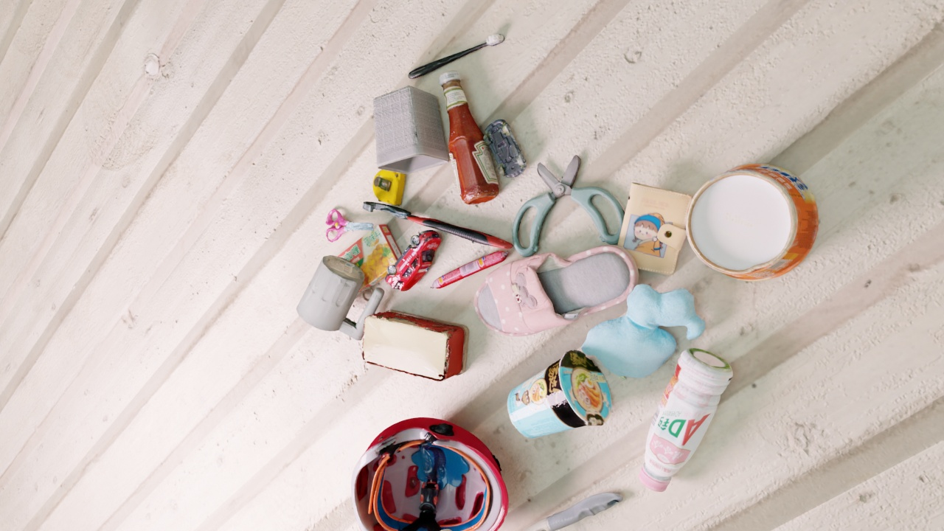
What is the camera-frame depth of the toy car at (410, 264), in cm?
110.4
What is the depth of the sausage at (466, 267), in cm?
107.2
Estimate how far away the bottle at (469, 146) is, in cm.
103.9
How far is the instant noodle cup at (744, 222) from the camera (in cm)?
81.6
